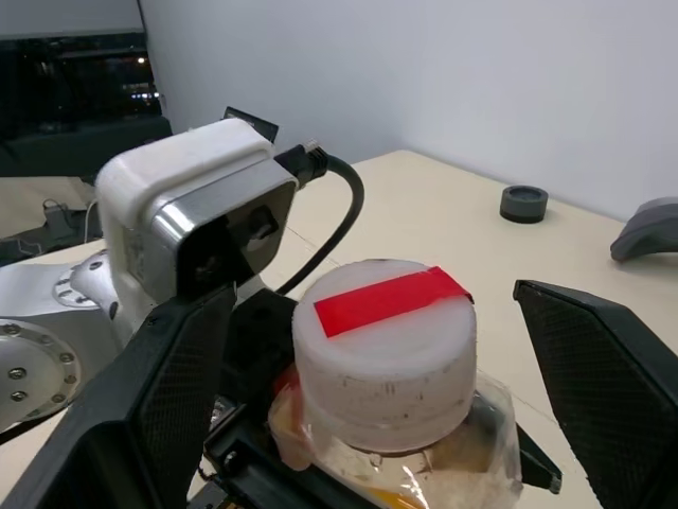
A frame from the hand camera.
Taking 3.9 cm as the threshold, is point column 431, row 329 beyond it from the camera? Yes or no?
Yes
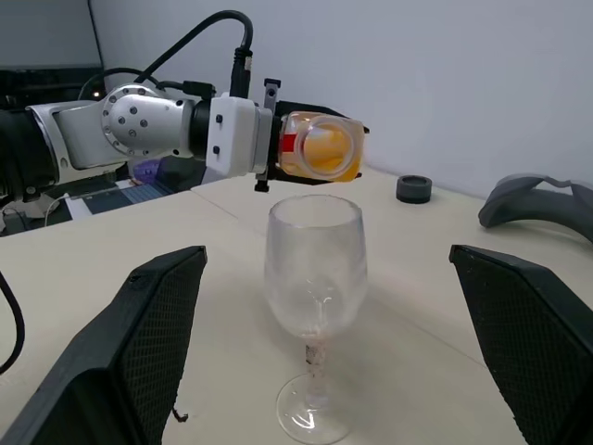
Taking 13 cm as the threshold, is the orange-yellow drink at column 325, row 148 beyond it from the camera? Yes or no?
Yes
